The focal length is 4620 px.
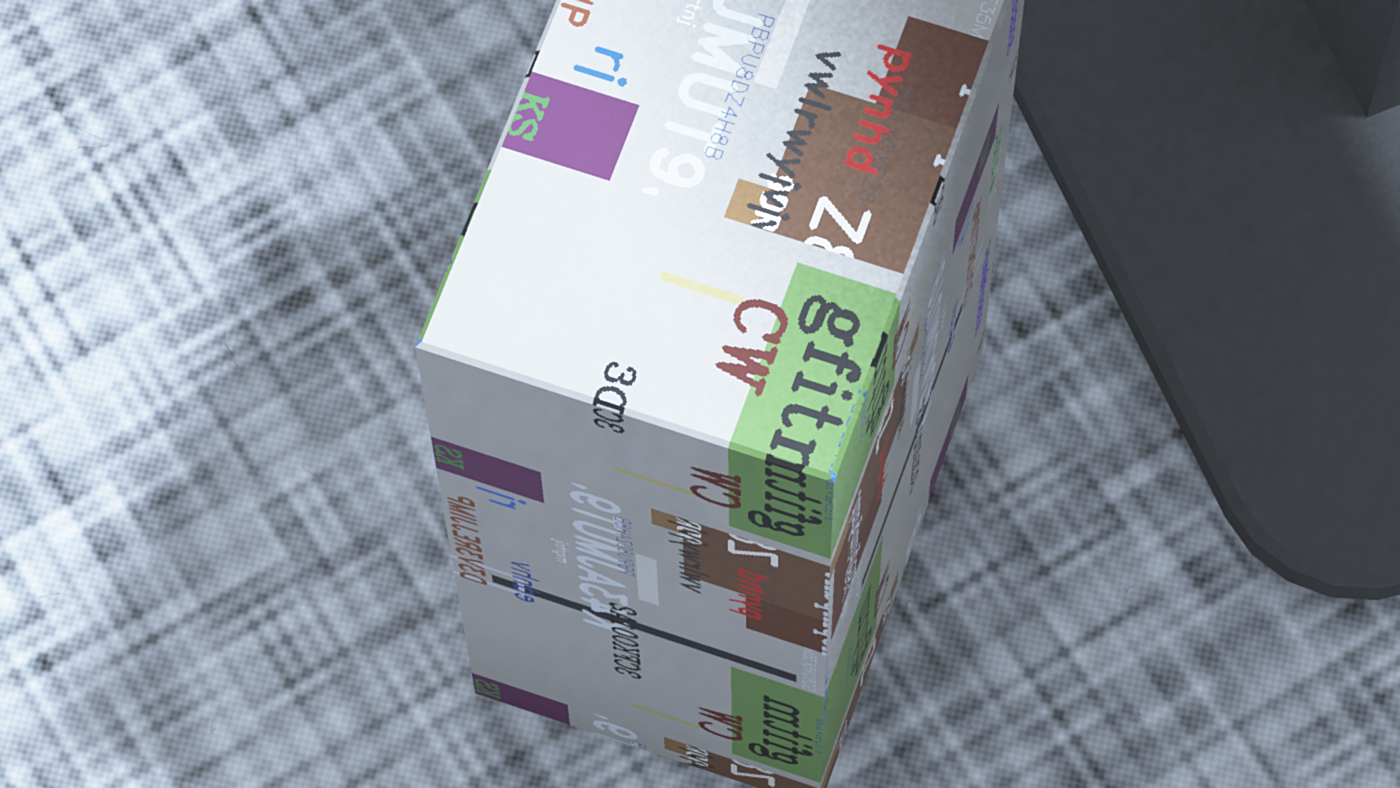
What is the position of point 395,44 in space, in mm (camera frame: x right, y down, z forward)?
(-56, -64, 850)

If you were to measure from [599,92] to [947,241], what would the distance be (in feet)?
0.205

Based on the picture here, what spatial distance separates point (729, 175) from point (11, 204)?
0.214m

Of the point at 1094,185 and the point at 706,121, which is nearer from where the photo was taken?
the point at 706,121

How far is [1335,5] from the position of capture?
2.702 ft

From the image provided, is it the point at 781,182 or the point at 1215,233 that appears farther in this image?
the point at 1215,233

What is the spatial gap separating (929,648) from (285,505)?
0.116 meters

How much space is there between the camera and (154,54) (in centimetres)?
85.0

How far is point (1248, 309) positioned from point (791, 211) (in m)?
0.174

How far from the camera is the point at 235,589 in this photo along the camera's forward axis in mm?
810

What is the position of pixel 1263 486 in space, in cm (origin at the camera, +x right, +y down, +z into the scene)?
(9.8, 1.6, 80.4)

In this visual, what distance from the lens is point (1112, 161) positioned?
2.718 ft

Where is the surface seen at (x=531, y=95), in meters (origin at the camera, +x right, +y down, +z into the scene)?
(-0.025, -0.043, 0.673)

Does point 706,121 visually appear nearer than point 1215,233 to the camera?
Yes

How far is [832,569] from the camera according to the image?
68.6cm

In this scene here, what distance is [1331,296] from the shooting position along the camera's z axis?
81.8cm

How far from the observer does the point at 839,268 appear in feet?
2.171

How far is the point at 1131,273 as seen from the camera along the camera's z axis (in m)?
0.820

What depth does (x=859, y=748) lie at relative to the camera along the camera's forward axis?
0.797 m

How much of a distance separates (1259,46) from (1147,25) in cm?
2.1

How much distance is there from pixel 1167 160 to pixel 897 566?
94 mm
